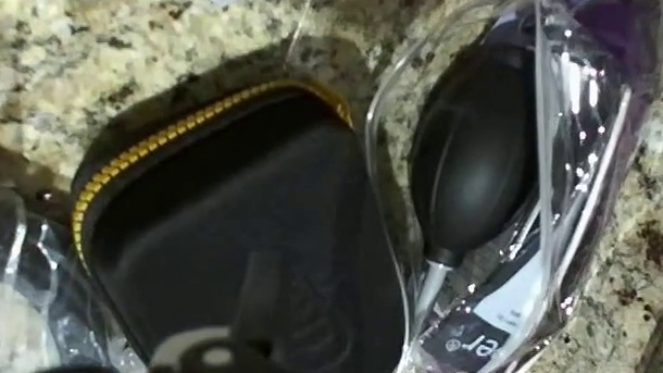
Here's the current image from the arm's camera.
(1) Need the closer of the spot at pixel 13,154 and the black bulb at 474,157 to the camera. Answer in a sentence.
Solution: The spot at pixel 13,154 is closer to the camera.
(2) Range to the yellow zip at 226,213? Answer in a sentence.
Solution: I'd say 25.6 cm.
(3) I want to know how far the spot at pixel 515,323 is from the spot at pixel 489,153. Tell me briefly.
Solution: 7.6 cm or so.
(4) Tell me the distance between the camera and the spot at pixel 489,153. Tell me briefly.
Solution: About 30.6 cm.
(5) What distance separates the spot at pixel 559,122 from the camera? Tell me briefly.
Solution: 29.0 cm, roughly.
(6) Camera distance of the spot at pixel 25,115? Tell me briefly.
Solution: Looks like 26.3 cm.
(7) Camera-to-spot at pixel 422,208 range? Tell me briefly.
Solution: 32.8 cm, roughly.
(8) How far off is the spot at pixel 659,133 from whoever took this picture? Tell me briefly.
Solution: Somewhere near 37.8 cm.
